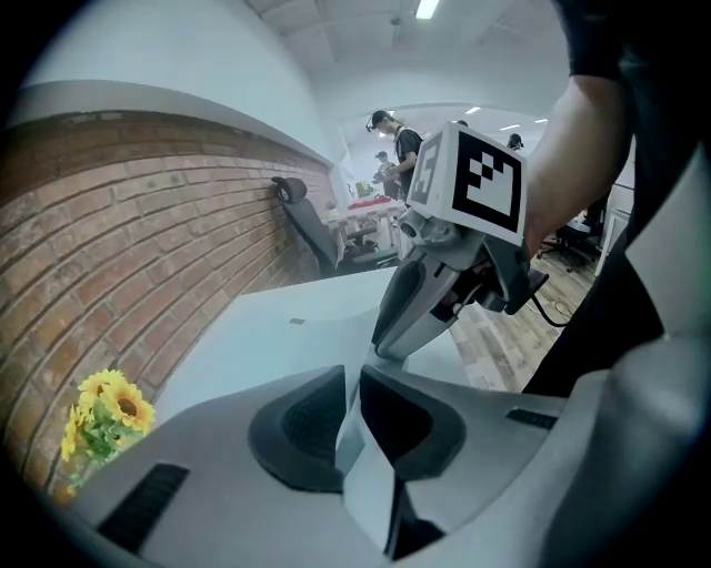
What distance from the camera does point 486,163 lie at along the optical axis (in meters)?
0.068

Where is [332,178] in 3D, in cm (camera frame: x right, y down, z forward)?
(-29.4, -166.2, 234.8)

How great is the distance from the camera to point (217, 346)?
1.075 ft

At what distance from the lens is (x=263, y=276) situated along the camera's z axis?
70.6 centimetres

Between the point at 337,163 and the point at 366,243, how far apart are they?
2027 mm

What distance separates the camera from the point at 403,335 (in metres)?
0.131

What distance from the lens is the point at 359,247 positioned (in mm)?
1089

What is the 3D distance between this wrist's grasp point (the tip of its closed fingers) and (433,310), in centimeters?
6.3

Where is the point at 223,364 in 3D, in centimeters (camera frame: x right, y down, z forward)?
(-26.3, 16.6, 27.6)

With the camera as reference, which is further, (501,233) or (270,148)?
(270,148)

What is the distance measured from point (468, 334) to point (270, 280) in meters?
1.275

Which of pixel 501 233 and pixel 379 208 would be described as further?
pixel 379 208

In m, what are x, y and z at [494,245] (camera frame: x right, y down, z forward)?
(0.084, -0.023, 0.080)

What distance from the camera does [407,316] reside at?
0.430ft

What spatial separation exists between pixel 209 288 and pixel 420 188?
1.953ft

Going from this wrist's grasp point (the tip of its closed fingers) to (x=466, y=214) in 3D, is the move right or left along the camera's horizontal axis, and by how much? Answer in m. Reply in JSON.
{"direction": "right", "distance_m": 0.054}

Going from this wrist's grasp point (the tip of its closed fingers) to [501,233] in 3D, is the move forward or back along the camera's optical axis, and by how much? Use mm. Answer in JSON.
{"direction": "back", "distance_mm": 35}

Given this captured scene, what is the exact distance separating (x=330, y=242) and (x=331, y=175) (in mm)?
1864

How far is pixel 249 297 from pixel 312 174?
1.629 m

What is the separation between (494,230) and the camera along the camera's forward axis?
0.246 feet

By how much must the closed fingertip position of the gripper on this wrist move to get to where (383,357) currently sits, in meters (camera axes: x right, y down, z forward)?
(0.024, 0.019, 0.045)

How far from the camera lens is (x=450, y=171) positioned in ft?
0.242

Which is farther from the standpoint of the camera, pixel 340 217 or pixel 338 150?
pixel 338 150

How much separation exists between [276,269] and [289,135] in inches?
33.80

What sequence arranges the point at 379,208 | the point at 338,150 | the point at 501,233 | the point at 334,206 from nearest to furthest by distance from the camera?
the point at 501,233
the point at 379,208
the point at 334,206
the point at 338,150

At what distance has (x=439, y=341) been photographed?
0.750ft

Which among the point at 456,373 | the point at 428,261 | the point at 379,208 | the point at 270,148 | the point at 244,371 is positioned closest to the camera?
the point at 428,261
